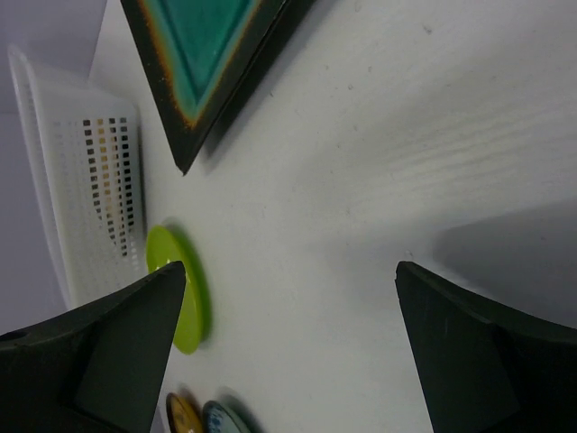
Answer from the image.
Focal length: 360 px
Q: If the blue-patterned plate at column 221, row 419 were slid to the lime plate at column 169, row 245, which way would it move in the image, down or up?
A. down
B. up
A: B
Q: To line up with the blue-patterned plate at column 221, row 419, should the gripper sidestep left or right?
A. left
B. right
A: A
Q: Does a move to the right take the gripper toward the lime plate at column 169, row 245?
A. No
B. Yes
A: A
